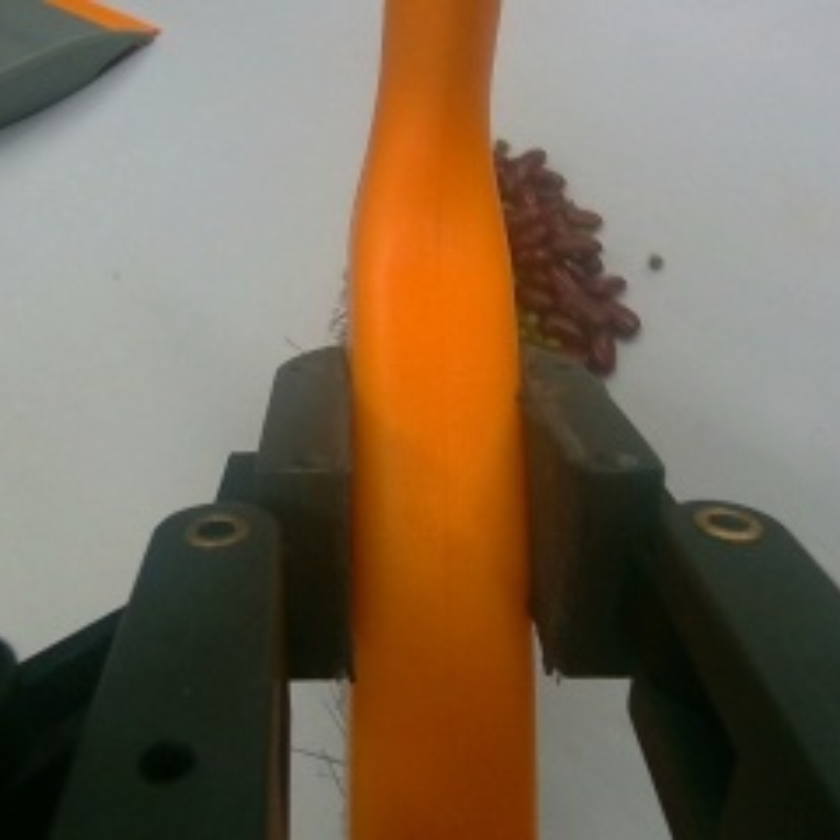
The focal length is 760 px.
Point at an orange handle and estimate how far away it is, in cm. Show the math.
Position in the image: (446, 673)
Opposite edges: (355, 419), (519, 419)
Apparent span = 519 − 355 = 164 px
Real span ≈ 1.9 cm
Distance from the camera = focal length × real span / apparent span = 760 × 1.9 / 164 = 8.8 cm
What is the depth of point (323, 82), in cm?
31.8
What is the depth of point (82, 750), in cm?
4.9
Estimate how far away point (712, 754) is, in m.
0.066
